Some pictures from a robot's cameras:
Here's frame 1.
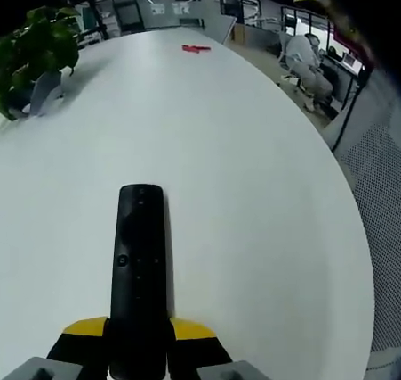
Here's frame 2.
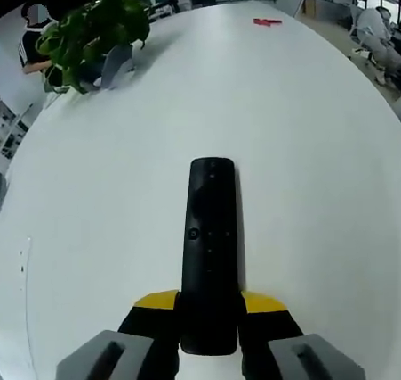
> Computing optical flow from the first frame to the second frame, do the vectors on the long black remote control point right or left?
Right
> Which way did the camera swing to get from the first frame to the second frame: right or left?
Left
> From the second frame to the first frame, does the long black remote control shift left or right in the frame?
Left
